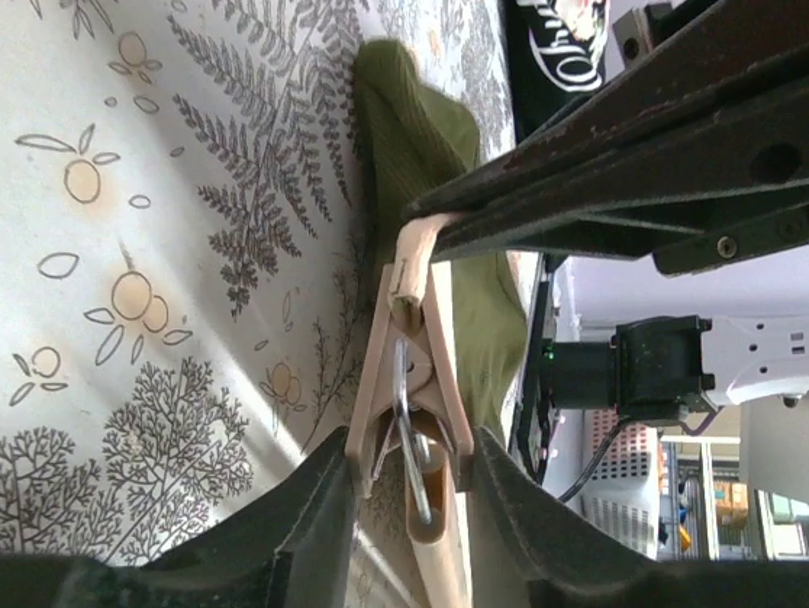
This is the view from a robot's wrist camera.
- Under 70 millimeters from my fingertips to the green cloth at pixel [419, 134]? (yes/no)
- no
